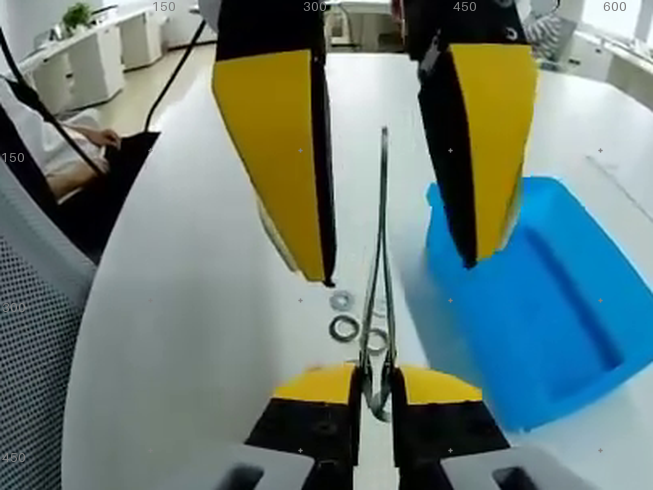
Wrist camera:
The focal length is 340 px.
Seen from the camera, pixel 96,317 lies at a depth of 206 millimeters.
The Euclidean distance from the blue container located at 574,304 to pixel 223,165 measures 346 millimeters.
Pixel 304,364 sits 190 millimeters from the camera.
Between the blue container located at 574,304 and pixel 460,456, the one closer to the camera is pixel 460,456.
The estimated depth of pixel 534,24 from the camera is 1551 millimeters.
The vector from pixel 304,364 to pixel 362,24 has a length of 2897 millimeters.
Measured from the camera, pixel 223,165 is 339 millimeters away.
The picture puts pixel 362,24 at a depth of 2382 millimeters.
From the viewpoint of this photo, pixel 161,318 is 210 millimeters away.
